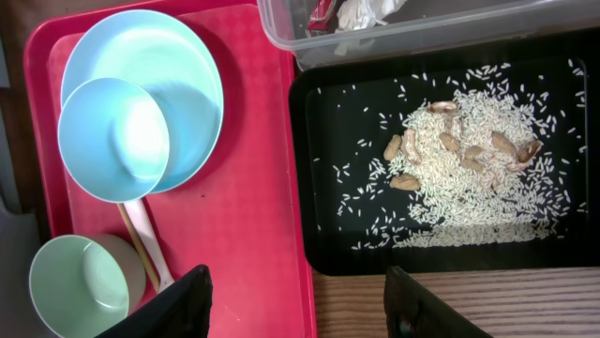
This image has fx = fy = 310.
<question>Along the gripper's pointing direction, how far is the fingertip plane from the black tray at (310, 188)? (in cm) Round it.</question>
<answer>About 20 cm.</answer>
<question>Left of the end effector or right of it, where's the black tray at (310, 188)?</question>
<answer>Right.</answer>
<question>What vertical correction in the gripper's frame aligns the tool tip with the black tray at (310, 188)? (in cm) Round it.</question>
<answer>Down by 7 cm.</answer>
